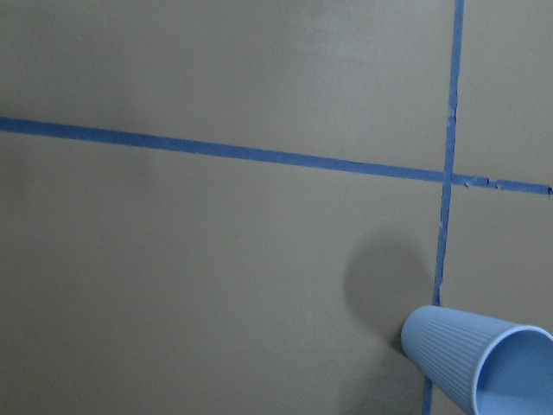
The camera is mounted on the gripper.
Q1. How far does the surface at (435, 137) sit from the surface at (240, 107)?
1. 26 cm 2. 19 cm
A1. 2.

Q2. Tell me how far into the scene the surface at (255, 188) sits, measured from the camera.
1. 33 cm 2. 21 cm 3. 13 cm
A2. 1.

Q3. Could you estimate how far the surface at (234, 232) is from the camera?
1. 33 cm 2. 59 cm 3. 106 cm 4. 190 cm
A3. 1.

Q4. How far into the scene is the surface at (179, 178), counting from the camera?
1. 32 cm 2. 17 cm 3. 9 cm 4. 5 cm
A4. 1.

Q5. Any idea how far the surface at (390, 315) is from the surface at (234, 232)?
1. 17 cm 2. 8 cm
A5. 1.

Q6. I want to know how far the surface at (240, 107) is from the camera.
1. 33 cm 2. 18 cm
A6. 1.

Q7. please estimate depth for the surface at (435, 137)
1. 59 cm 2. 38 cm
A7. 2.

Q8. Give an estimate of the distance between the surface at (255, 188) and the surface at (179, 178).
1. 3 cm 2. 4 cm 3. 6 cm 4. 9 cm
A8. 3.

